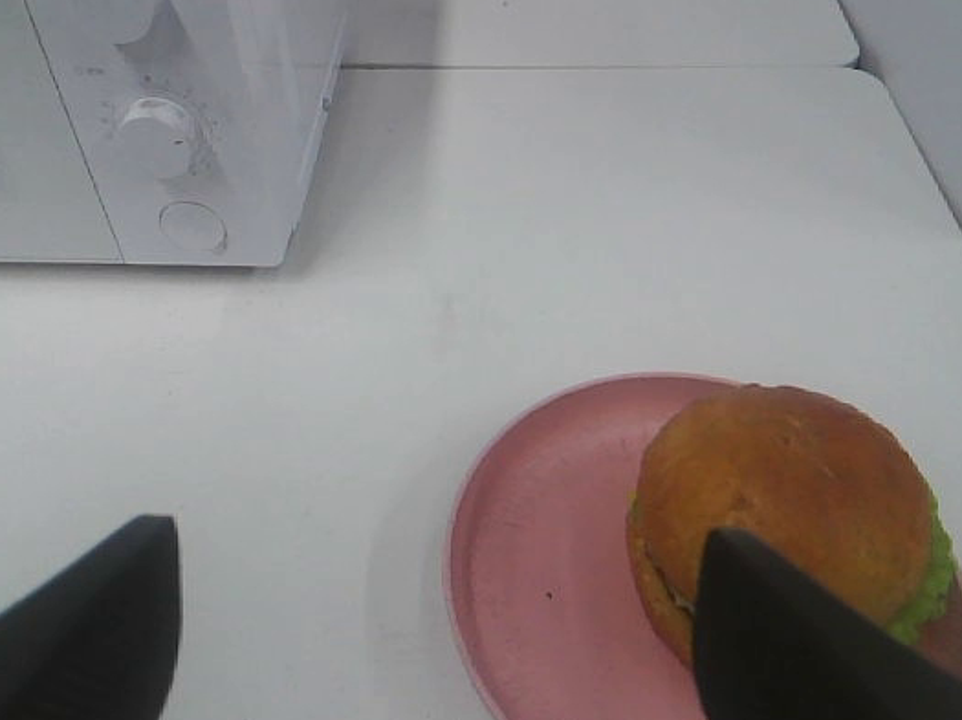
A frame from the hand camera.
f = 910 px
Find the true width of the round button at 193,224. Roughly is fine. around 34 mm
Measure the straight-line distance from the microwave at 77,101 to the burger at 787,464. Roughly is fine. around 360 mm
